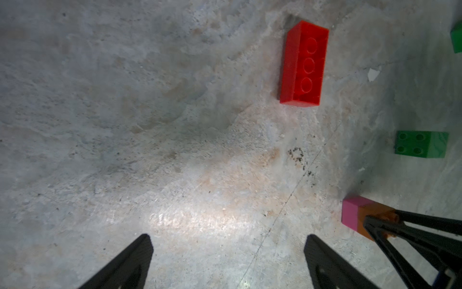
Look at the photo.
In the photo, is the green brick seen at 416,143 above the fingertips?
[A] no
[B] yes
B
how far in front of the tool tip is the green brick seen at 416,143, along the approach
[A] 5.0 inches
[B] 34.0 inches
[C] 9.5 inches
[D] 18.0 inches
A
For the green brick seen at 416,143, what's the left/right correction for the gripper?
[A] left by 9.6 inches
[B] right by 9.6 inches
B
